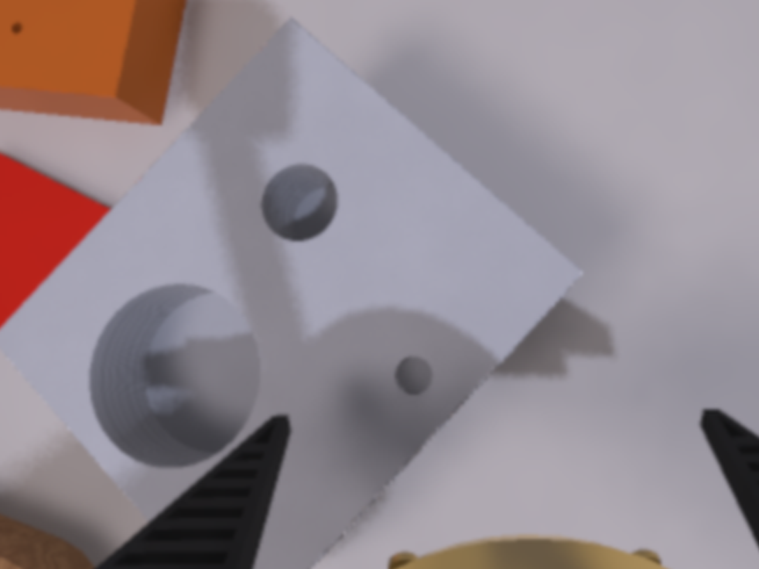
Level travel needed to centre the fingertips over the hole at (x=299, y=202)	79 mm
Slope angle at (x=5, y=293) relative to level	0°
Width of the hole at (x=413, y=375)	10 mm
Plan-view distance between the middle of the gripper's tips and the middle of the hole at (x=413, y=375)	24 mm
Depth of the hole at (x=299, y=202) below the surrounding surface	27 mm
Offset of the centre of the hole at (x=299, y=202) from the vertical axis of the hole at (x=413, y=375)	58 mm
